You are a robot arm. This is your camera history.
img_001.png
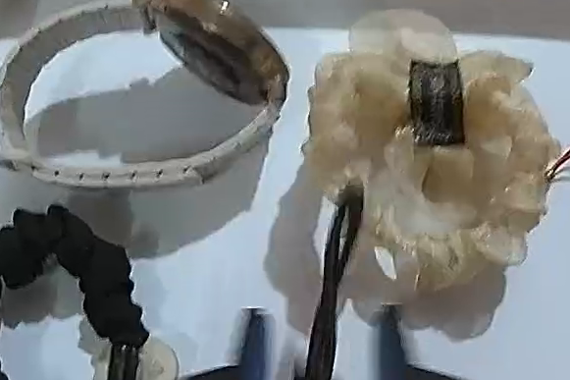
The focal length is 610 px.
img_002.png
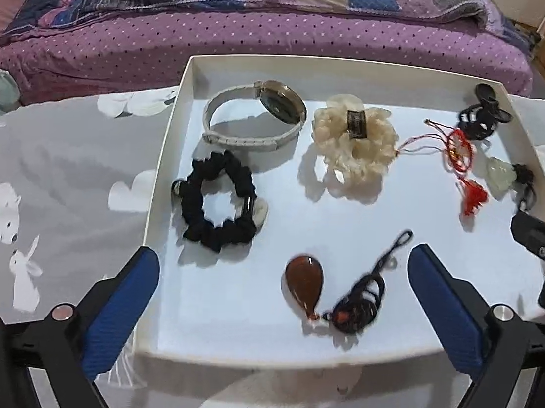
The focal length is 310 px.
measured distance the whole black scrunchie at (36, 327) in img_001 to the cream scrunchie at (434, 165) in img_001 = 12cm.
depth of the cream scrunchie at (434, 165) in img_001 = 16cm.
